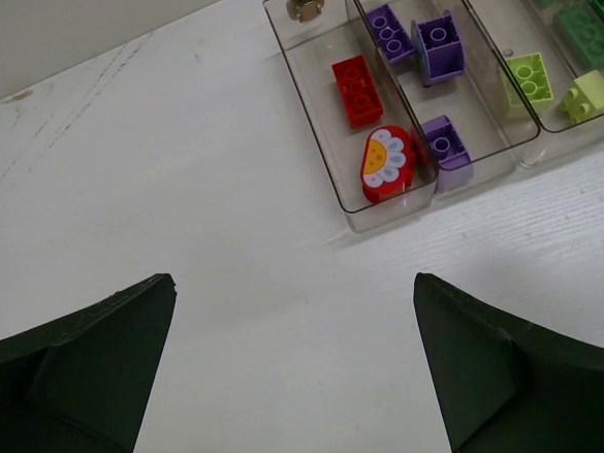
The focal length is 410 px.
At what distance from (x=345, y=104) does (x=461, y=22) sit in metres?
0.12

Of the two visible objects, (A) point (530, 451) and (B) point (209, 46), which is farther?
(B) point (209, 46)

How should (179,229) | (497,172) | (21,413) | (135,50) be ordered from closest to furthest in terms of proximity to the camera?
1. (21,413)
2. (497,172)
3. (179,229)
4. (135,50)

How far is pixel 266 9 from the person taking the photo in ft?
1.26

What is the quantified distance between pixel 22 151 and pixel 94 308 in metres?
0.49

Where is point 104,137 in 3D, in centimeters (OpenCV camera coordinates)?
(-22.5, -10.1, 46.4)

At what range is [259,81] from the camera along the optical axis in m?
0.43

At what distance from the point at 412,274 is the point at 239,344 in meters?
0.16

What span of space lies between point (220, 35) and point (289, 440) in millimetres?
425

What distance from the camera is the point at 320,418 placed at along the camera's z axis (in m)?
0.32

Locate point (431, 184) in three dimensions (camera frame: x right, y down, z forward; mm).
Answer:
(97, -32, 303)

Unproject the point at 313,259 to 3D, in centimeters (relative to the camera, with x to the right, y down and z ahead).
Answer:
(1.0, 3.0, 36.5)

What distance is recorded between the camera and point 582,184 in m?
0.33

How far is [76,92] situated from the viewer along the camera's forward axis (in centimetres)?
49.3

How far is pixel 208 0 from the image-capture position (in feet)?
1.56

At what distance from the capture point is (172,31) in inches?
19.07

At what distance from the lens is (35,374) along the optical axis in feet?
0.25

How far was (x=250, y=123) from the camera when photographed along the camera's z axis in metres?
0.42

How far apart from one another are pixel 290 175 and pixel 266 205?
1.46 inches

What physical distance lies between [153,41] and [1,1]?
14.5 centimetres

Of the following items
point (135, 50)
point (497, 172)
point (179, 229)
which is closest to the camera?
point (497, 172)

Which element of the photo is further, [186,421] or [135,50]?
[135,50]
